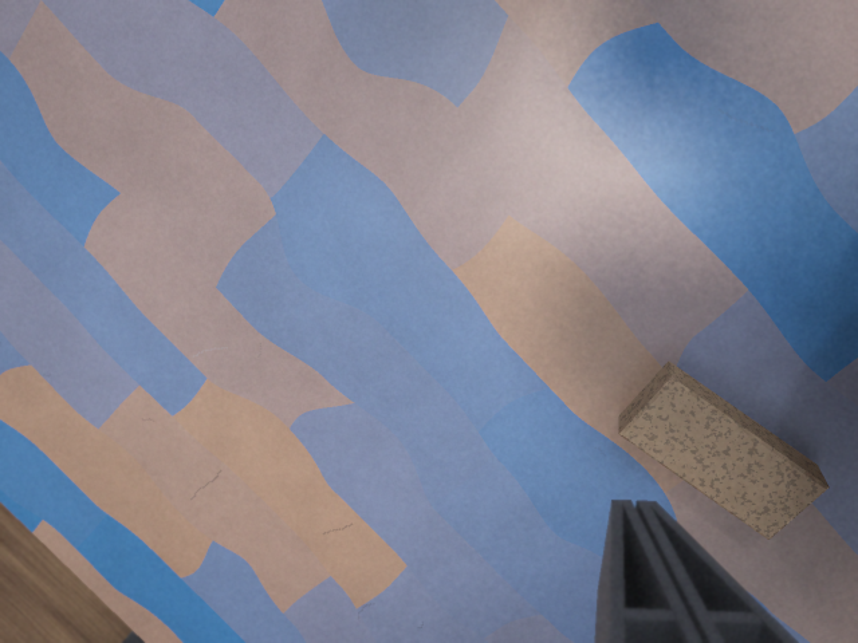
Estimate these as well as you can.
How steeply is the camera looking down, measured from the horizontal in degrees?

66

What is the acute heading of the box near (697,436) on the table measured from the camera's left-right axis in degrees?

32

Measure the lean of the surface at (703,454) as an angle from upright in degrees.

90

